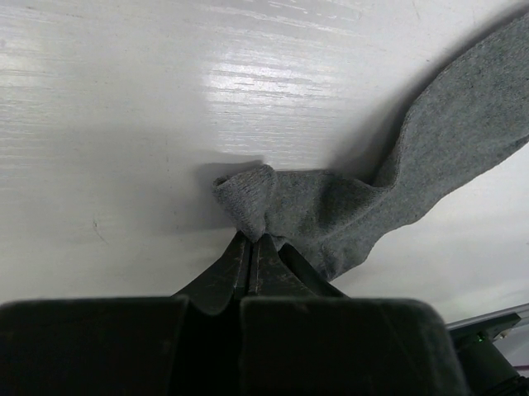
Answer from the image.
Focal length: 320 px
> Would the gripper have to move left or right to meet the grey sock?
Right.
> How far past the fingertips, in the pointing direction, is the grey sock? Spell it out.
Five centimetres.
